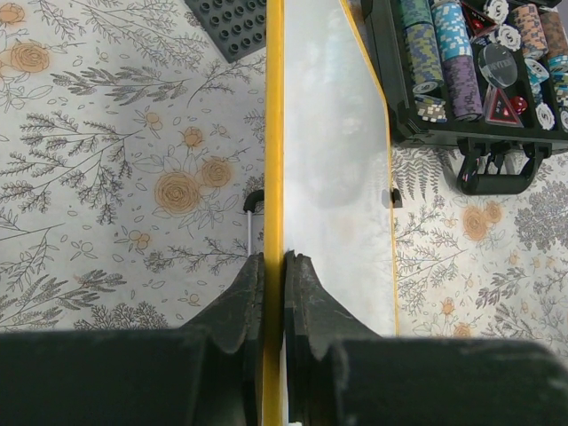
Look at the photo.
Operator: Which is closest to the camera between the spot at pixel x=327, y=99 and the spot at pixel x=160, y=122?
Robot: The spot at pixel x=327, y=99.
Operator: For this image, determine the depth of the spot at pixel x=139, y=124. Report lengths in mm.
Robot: The spot at pixel x=139, y=124 sits about 335mm away.
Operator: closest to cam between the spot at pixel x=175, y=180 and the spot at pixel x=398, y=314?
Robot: The spot at pixel x=175, y=180 is closer to the camera.
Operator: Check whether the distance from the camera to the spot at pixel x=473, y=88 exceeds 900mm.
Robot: No.
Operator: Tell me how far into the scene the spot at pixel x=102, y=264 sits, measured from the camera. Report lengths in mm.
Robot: 301mm or so.
